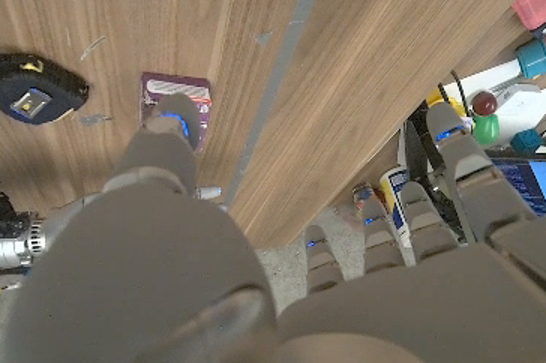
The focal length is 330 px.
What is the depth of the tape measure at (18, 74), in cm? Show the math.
Physical size ≈ 5.9 cm
Opposite edges: (1, 109), (29, 53)
Size in the image = sqrt((29 - 1)^2 + (109 - 53)^2) = 63 px
Depth = focal length * physical size / size in the image = 330 * 5.9 / 63 = 30.9 cm
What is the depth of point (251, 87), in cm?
42.7
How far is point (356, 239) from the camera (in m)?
1.12
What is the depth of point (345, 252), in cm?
108.2
